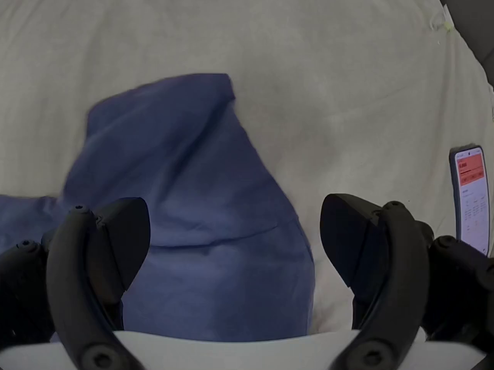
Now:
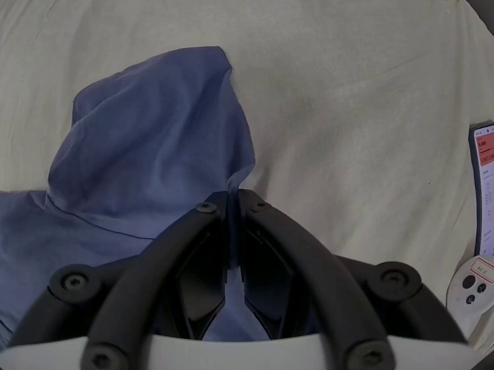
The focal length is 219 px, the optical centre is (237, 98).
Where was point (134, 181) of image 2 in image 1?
[146, 192]
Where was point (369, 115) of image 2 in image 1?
[358, 140]
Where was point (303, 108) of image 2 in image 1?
[299, 132]
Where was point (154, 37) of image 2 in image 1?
[165, 58]
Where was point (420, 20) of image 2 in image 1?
[411, 51]
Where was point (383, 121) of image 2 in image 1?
[370, 146]
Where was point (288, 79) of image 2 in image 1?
[287, 106]
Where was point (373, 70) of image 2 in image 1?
[363, 100]
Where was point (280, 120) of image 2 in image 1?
[279, 142]
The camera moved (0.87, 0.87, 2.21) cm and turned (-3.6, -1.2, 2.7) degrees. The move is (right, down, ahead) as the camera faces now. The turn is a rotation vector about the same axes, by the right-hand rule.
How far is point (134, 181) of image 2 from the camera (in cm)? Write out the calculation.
Match in image 1: (146, 192)
Lens distortion: too large to triangulate
Depth by eye ≈ 14.5 cm
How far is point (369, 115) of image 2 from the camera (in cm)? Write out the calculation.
Match in image 1: (358, 140)
Lens distortion: too large to triangulate
Depth by eye ≈ 16.3 cm
